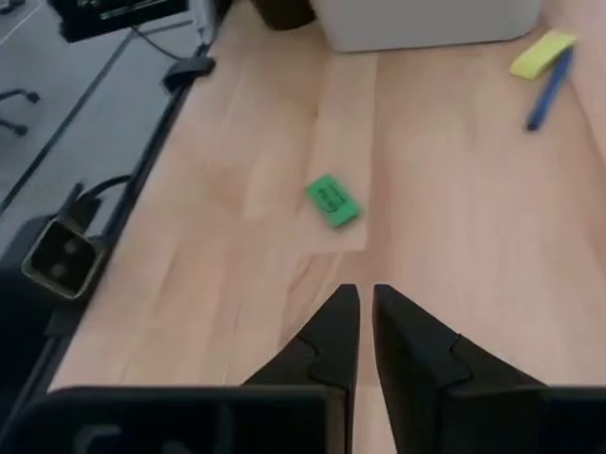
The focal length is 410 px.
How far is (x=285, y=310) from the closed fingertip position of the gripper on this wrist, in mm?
135

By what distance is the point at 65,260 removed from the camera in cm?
28.1

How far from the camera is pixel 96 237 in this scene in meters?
0.326

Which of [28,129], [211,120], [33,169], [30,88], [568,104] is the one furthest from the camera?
[30,88]

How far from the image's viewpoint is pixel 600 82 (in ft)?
0.847

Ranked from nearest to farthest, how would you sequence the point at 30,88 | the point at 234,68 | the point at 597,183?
the point at 597,183 → the point at 234,68 → the point at 30,88

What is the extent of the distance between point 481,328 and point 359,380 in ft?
0.214

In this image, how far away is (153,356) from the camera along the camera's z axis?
24.9 centimetres

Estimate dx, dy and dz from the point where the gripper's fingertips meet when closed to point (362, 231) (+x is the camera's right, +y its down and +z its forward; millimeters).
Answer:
(19, -17, 143)

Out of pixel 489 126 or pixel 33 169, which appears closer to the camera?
pixel 489 126

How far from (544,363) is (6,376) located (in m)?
0.321

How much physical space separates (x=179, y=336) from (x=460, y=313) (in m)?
0.163

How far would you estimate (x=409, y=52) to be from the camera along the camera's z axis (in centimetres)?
34.8

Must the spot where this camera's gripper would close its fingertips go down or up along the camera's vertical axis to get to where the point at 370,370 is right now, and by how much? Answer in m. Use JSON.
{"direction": "down", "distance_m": 0.051}

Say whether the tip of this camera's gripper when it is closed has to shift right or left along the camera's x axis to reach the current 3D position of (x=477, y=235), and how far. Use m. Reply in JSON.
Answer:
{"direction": "right", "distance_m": 0.080}

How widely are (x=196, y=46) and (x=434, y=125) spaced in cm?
33.6

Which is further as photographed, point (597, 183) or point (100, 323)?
point (100, 323)

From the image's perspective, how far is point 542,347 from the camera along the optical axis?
0.178 m

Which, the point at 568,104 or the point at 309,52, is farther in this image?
the point at 309,52

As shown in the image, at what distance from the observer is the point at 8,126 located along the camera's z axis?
2.628 meters

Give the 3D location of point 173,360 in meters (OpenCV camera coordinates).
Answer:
(-0.075, 0.078, 0.243)

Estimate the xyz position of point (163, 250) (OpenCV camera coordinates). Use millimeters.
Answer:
(-100, 17, 302)

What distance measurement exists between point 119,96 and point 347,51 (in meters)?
2.326

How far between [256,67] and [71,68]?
10.060ft

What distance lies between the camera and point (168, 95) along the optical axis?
1.472 feet

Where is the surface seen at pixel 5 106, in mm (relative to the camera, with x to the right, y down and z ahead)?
(-1948, -794, 2825)

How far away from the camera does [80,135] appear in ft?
7.292
